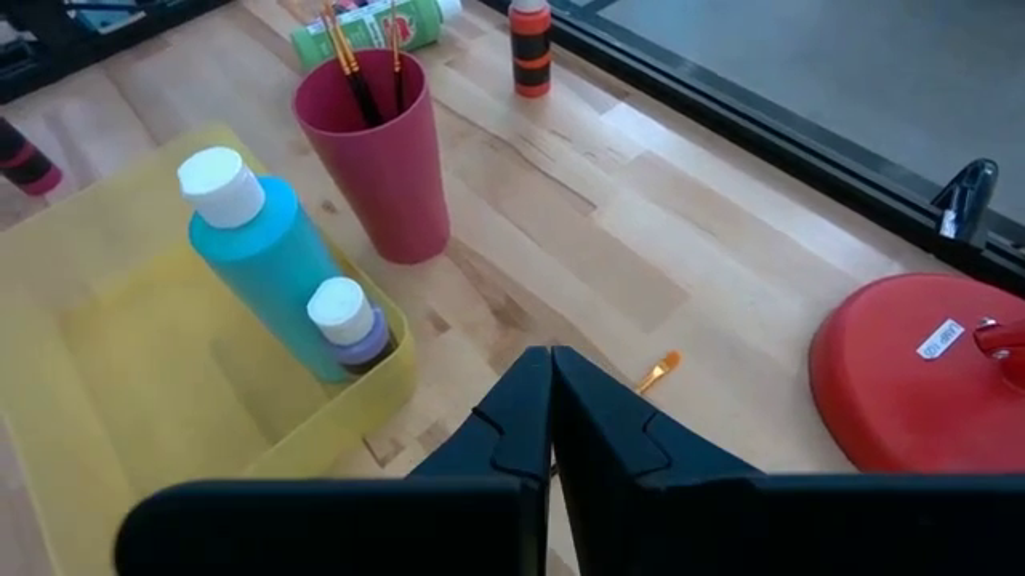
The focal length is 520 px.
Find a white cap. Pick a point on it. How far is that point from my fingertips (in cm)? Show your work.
Where the fingertips would meet: at (559, 372), depth: about 10.9 cm
White cap: at (221, 191), depth: about 20.5 cm
Forward = object depth - fingertip depth = 20.5 - 10.9 = 9.6 cm
Right of the fingertips: about -12.4 cm
Down from the fingertips: about -5.5 cm
Straight-line distance = sqrt(forward^2 + right^2 + down^2) = sqrt(9.6^2 + (-12.4)^2 + (-5.5)^2) = 16.6 cm
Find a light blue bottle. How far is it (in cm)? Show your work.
Position in the image: (253, 237)
Edges: (237, 293), (314, 226)
Apparent size = sqrt((314 - 237)^2 + (293 - 226)^2) = 102 px
True size: about 4.7 cm
Depth = focal length * true size / apparent size = 520 * 4.7 / 102 = 24.0 cm
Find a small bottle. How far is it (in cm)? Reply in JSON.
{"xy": [349, 320], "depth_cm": 24.1}
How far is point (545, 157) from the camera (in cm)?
42.6
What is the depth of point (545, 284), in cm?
36.0
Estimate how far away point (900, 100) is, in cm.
166.0
